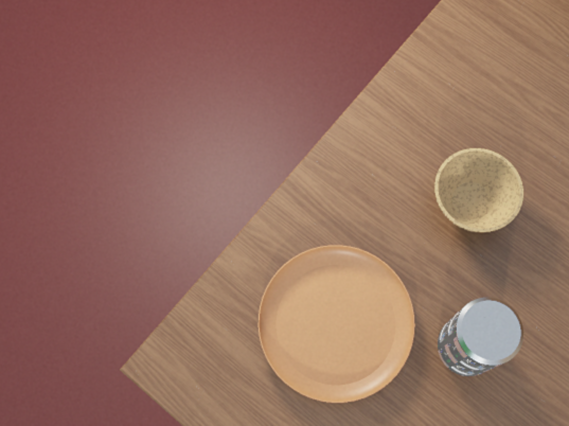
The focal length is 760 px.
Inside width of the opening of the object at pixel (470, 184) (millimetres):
95
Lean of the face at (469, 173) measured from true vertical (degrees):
38
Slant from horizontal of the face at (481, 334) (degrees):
0
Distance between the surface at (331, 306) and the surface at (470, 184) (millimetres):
225
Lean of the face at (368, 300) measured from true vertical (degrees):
90
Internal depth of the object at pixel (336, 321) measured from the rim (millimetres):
16
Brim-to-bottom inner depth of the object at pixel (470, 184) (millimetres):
41
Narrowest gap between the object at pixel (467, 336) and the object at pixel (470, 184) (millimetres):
89
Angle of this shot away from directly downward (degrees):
17
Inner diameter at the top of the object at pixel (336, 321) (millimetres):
172
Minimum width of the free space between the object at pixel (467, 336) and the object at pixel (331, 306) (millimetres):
29
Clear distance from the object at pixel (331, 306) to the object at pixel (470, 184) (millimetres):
86
